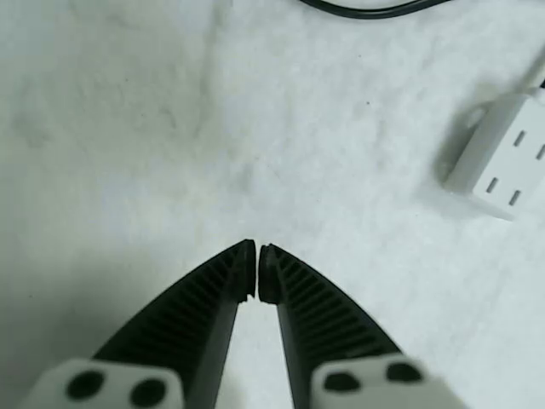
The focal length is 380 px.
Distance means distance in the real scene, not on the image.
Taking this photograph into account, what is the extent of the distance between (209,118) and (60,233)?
0.284 feet

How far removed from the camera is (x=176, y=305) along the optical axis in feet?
0.326

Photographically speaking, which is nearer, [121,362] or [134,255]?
[121,362]

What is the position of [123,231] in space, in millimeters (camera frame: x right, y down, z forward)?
(-73, 12, 178)

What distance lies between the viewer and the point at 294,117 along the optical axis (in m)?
0.175

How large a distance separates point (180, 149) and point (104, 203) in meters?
0.043

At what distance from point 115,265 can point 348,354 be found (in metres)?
0.134

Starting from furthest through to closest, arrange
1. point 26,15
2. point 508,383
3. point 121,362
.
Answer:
point 508,383, point 26,15, point 121,362

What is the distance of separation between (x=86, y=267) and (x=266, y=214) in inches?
3.43

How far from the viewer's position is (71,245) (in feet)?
0.584

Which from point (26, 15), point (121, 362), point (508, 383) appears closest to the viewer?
point (121, 362)

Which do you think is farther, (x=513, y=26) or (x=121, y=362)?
(x=513, y=26)

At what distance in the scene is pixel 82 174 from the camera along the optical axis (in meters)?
0.174

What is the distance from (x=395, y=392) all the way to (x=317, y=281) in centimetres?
4.4

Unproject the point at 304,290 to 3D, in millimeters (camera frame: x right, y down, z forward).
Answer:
(7, 24, 108)

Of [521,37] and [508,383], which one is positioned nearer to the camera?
[521,37]

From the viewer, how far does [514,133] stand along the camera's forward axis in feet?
0.525

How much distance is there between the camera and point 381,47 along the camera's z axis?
17.3cm

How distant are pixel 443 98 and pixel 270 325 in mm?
135

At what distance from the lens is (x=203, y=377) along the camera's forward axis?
0.082m

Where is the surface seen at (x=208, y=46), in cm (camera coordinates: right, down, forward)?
(-3.2, -7.0, 16.9)

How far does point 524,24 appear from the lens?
0.573 ft

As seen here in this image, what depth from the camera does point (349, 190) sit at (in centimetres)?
18.1
